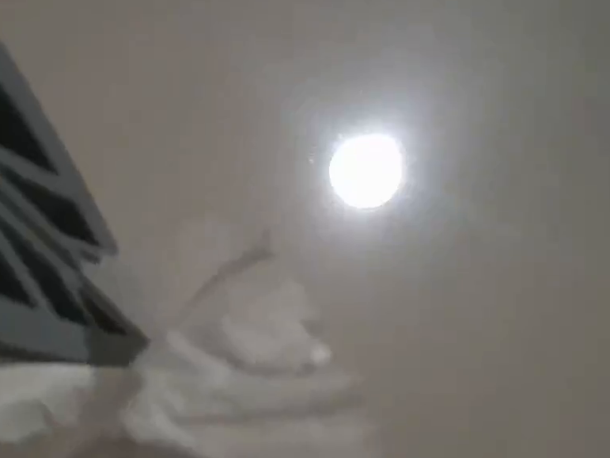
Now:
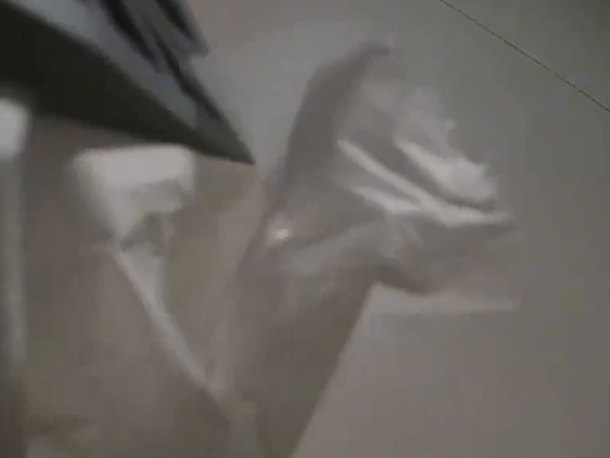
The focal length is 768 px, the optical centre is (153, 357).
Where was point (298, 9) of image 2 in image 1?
out of view
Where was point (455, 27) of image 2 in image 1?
out of view
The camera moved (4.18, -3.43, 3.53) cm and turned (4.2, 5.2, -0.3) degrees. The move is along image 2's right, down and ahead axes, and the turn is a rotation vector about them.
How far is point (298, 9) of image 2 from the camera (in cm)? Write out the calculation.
Match in image 1: out of view, so can't triangulate
Depth ≈ 33.7 cm
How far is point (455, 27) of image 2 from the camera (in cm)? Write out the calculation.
Match in image 1: out of view, so can't triangulate
Depth ≈ 38.5 cm
